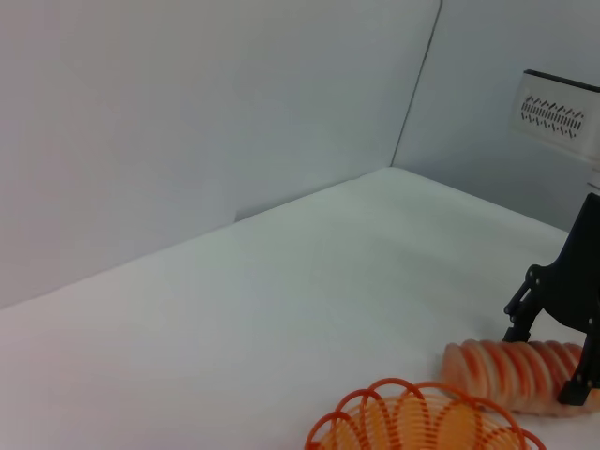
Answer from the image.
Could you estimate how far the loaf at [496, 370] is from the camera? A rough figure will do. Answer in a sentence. The loaf at [496, 370] sits about 41 cm away.
